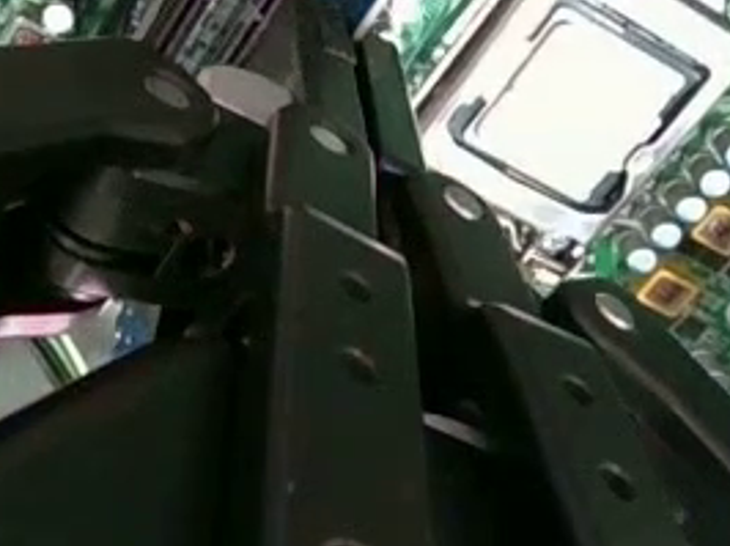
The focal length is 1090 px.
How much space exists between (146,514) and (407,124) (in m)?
0.09

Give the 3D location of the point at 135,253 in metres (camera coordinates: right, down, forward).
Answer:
(-0.024, -0.002, 0.112)

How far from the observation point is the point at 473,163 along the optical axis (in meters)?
0.22

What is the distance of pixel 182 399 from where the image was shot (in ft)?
0.28

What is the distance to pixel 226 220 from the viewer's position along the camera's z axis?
0.375 feet

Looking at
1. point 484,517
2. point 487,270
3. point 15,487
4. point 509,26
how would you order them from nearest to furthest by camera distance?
point 15,487 < point 484,517 < point 487,270 < point 509,26

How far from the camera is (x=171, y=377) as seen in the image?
8.7 centimetres

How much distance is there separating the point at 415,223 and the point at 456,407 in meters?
0.03

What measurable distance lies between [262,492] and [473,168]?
0.16 meters

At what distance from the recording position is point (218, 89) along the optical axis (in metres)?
0.14

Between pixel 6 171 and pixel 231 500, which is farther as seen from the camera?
pixel 6 171

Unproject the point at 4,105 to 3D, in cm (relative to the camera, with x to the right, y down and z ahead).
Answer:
(-3.4, -1.6, 9.9)

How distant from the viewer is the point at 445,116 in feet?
0.70

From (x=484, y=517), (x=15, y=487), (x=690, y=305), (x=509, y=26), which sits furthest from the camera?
(x=690, y=305)

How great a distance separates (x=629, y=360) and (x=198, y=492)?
0.06 m

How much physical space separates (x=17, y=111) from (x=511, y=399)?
5.2 centimetres

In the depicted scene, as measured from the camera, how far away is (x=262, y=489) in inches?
2.83

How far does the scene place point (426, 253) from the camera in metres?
0.12

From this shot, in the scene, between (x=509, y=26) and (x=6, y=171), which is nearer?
(x=6, y=171)

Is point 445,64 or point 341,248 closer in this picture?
point 341,248

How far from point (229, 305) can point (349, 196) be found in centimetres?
2.1

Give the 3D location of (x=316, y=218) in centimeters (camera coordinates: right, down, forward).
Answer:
(-0.5, -0.5, 10.4)

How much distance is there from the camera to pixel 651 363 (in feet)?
0.40
